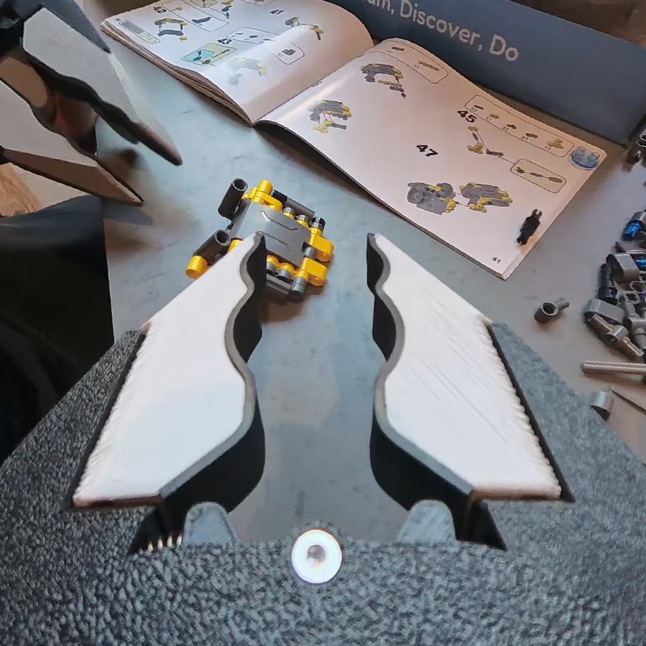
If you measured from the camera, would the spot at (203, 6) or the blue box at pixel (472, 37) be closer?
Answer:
Of the two, the spot at (203, 6) and the blue box at pixel (472, 37), the one nearest the camera is the blue box at pixel (472, 37).
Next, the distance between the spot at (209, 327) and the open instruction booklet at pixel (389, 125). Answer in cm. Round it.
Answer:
The spot at (209, 327) and the open instruction booklet at pixel (389, 125) sit about 21cm from each other.
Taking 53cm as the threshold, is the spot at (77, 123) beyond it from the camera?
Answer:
nope
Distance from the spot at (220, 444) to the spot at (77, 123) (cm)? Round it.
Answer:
The Euclidean distance from the spot at (77, 123) to the spot at (220, 444) measures 27cm.
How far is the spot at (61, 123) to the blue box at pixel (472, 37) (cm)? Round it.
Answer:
Measured in 3D, the distance from the spot at (61, 123) to the blue box at pixel (472, 37) is 27cm.
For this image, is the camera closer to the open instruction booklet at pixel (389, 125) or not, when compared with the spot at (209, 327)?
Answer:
nope
